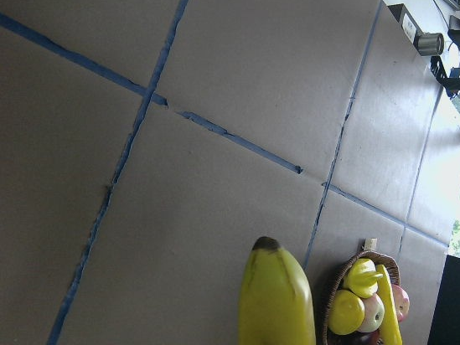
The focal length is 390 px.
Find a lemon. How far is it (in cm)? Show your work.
Pixel: (347, 313)
Endpoints: (331, 309), (363, 318)
Size in the image = sqrt((363 - 331)**2 + (318 - 309)**2) = 33 px
Physical size ~ 6.1 cm
Distance = focal length * physical size / size in the image = 390 * 6.1 / 33 = 72.1 cm
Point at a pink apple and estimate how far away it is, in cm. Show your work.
Pixel: (400, 298)
Endpoints: (399, 286), (404, 318)
Size in the image = sqrt((404 - 399)**2 + (318 - 286)**2) = 32 px
Physical size ~ 7.4 cm
Distance = focal length * physical size / size in the image = 390 * 7.4 / 32 = 90.2 cm
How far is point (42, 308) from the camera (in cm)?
37.1
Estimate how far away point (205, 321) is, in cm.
52.9
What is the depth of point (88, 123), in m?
0.39
